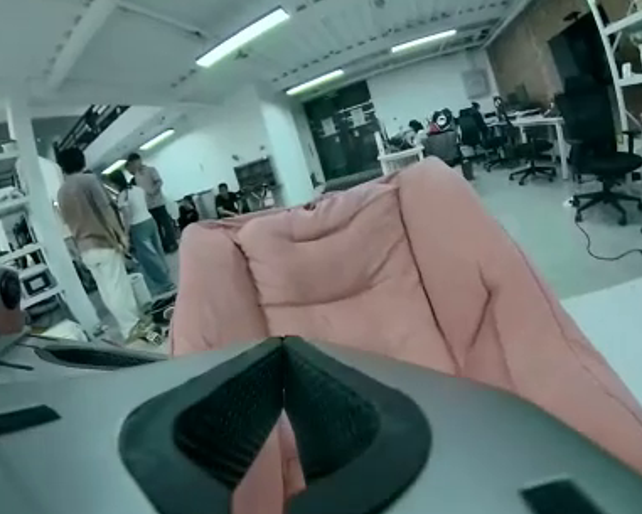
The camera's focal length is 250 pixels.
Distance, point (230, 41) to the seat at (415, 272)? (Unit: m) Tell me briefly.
About 2.98 m, straight-line.
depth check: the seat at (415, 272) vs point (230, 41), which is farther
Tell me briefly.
point (230, 41)
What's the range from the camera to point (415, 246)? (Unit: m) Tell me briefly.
Looks like 0.53 m.
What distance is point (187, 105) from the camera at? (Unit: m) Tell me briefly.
About 3.58 m.
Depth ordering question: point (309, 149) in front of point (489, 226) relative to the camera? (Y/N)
N.
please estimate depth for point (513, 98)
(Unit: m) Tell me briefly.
Depth: 3.63 m.
